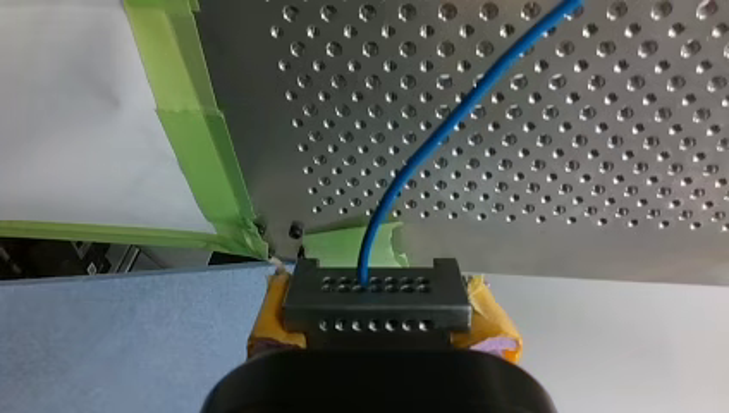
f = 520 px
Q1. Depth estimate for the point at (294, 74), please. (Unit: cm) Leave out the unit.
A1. 29.9

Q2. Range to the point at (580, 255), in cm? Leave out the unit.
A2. 38.8

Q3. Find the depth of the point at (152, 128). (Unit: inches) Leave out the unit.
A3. 13.6

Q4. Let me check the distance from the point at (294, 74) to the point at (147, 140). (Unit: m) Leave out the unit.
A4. 0.126

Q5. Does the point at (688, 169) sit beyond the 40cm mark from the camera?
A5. nope

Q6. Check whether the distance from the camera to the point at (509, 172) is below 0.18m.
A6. nope

